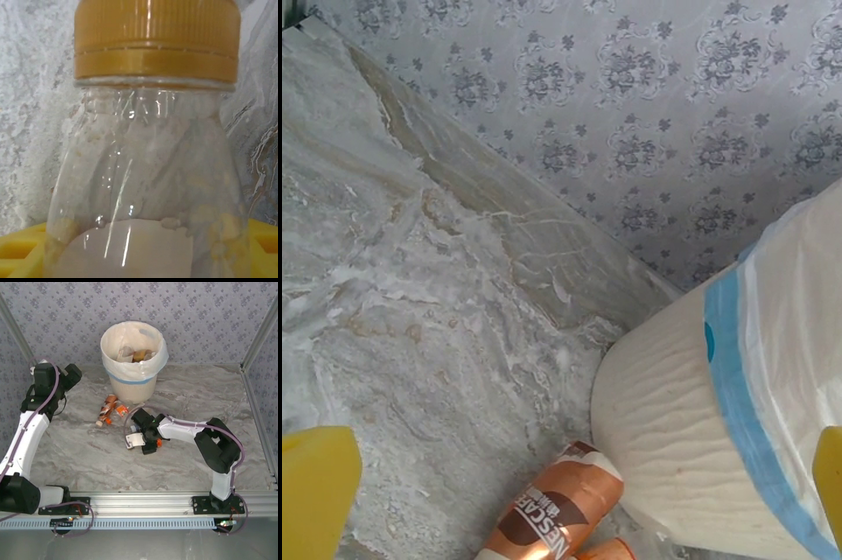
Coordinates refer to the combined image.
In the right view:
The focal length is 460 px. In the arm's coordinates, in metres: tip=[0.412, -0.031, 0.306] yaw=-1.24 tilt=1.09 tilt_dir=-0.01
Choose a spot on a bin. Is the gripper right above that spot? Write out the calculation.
Bin: pixel (690, 431)
Where the gripper would land: (351, 520)
Error right in the image ≈ 0.183 m
Error up in the image ≈ 0.056 m
Image right, in the arm's axes = (cos(yaw), sin(yaw)) = (cos(-1.24), sin(-1.24)) = (0.325, -0.946)
Image up, in the arm's axes = (-sin(yaw), cos(yaw)) = (0.946, 0.325)
Move = error right × image right + error up × image up = 0.183 × (0.325, -0.946) + 0.056 × (0.946, 0.325) = (0.112, -0.155) m
Target = tip + move = (0.412, -0.031) + (0.112, -0.155) = (0.524, -0.186) m
Length of the move = √(0.112² + (-0.155)²) = 0.191 m
Lined up (within 0.02 m)? 0.191 ≥ 0.02, so no
